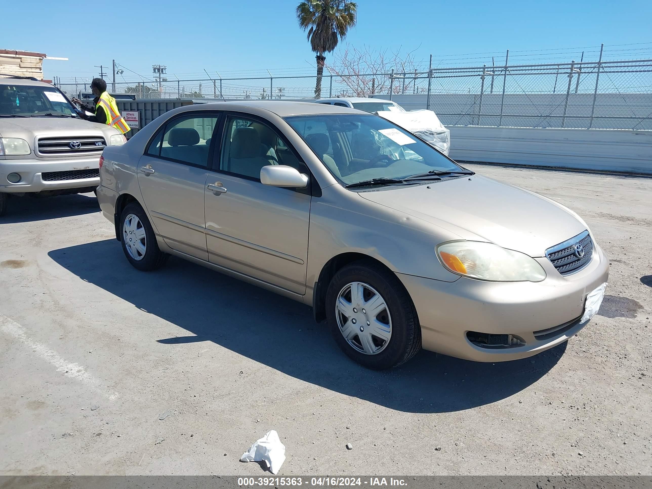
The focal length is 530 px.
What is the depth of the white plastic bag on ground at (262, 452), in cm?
267.0
